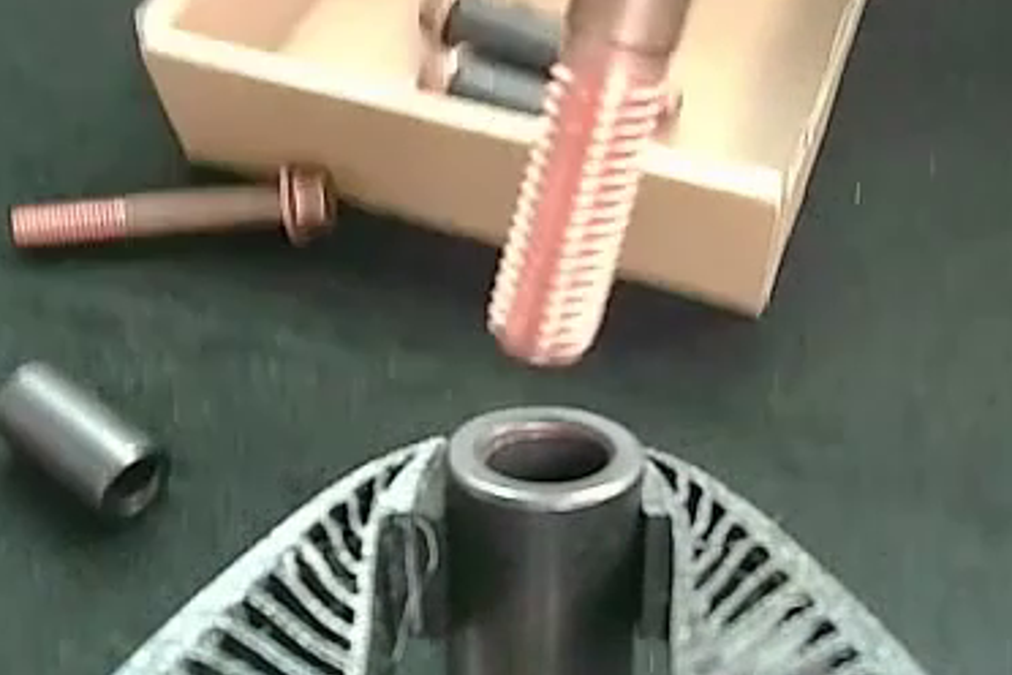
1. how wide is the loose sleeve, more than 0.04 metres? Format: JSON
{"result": false}
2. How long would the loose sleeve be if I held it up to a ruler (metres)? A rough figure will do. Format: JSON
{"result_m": 0.04}
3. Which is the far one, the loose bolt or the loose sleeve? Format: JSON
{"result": "loose bolt"}
